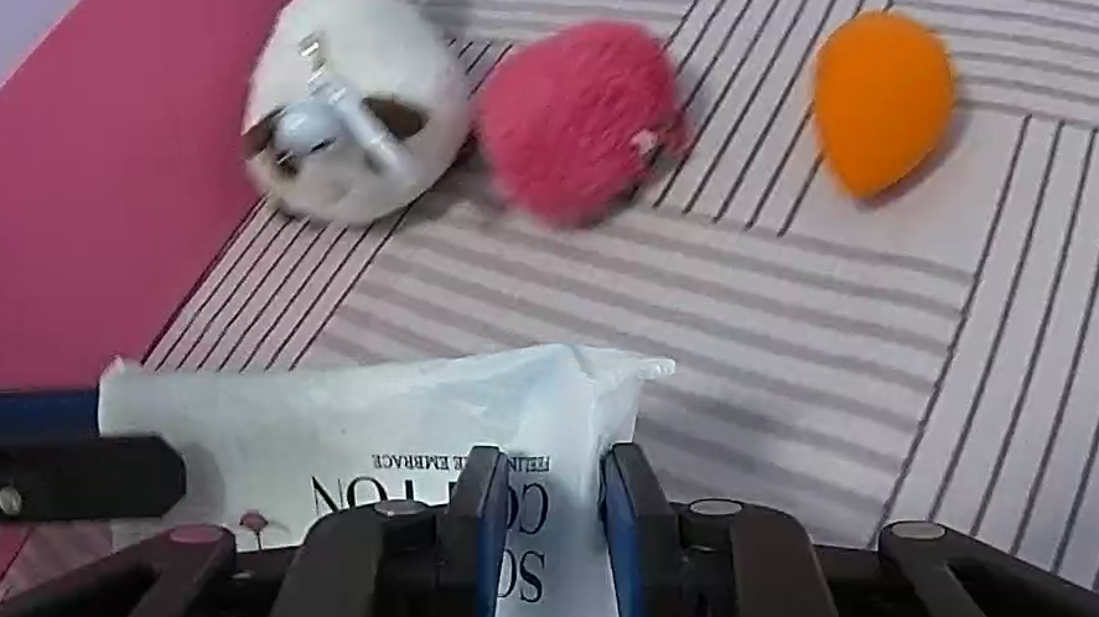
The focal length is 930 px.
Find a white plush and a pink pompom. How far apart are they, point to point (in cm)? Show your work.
White plush: pixel (373, 32), depth ≈ 26.3 cm
Pink pompom: pixel (580, 112), depth ≈ 24.7 cm
Difference in the image plane ≈ 6.6 cm
Depth difference = 26.3 - 24.7 = 1.6 cm
Distance = √(difference in the image plane² + depth difference²) = √(6.6² + 1.6²) = 6.8 cm
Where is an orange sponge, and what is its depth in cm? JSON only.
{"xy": [882, 99], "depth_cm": 21.3}
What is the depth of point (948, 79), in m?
0.21
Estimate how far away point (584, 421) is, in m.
0.15
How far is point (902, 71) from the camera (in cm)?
21.2
